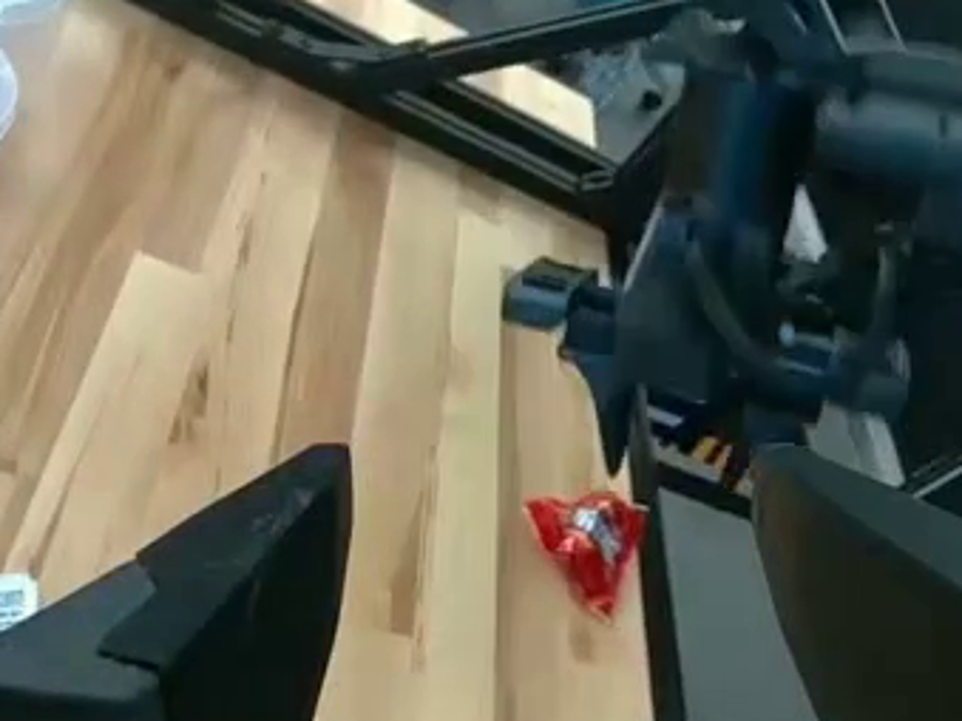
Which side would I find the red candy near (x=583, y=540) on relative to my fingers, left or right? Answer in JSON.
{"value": "right"}

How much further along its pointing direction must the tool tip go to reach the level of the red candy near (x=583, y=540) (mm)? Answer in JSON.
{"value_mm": 335}

